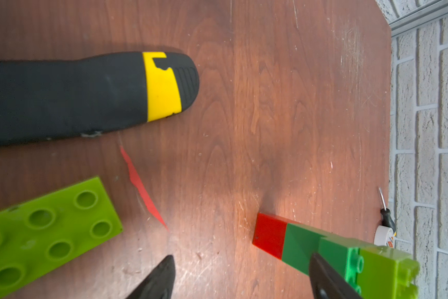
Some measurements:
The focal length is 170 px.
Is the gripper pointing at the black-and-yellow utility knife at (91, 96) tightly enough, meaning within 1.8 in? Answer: No
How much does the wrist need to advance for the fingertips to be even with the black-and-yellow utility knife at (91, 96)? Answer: Approx. 3.2 cm
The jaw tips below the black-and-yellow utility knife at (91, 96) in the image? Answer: Yes
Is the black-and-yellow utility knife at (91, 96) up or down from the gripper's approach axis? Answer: Up
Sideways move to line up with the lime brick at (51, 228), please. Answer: 8.9 cm to the left
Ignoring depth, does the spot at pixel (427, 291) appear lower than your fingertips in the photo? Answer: Yes
